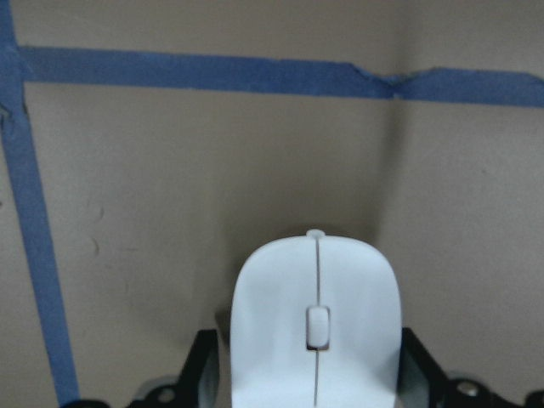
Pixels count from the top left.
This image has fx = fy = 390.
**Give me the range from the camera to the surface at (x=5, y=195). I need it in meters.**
0.131

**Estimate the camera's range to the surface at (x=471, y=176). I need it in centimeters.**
13.0

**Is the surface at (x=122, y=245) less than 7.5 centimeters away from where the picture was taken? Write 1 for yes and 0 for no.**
0

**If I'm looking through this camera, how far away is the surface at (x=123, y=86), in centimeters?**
11.8

